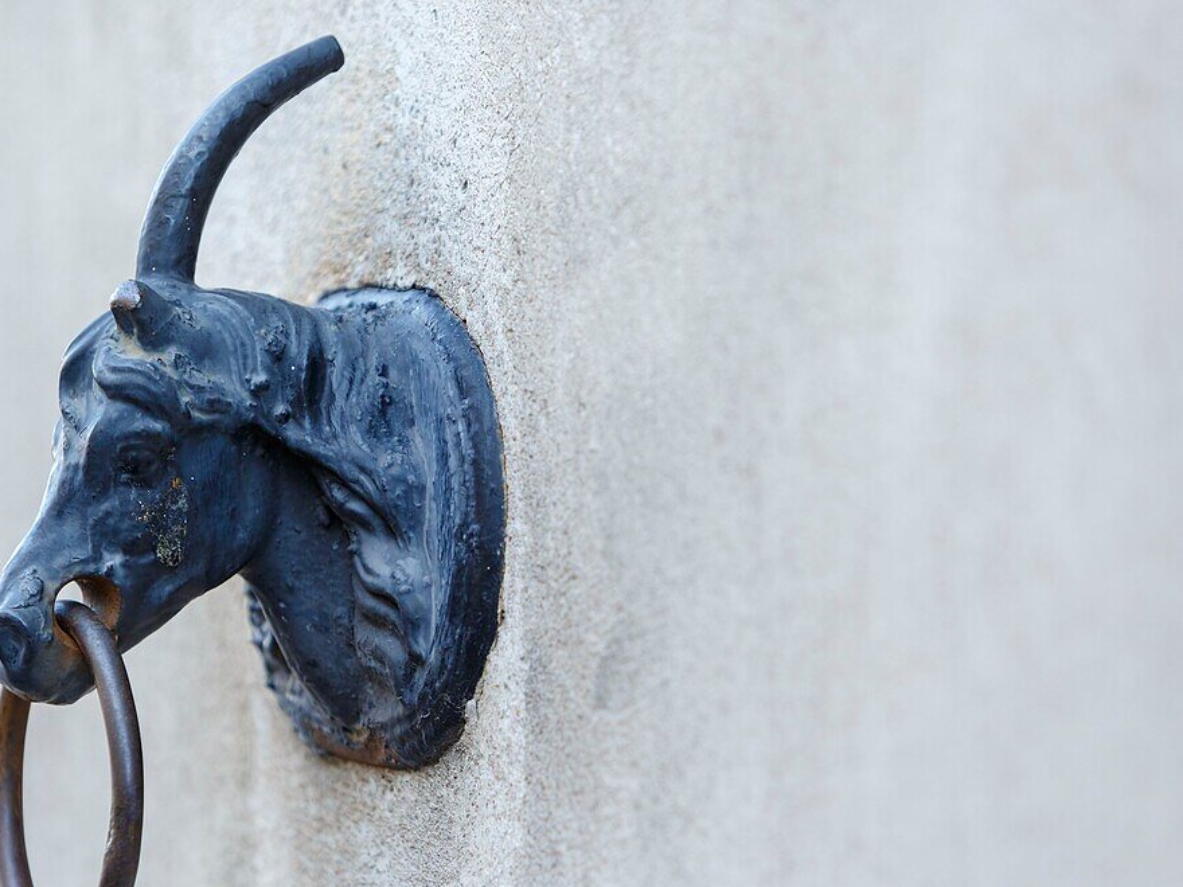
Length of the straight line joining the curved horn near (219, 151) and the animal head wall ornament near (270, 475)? 9.1 centimetres
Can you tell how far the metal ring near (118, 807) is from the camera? 58.8 centimetres
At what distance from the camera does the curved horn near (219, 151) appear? 61.7 centimetres
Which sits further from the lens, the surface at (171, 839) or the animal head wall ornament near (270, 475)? The surface at (171, 839)
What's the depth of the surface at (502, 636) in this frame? 65.4 centimetres
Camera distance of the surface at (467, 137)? 64.9 centimetres
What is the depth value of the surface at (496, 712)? 64.9 centimetres
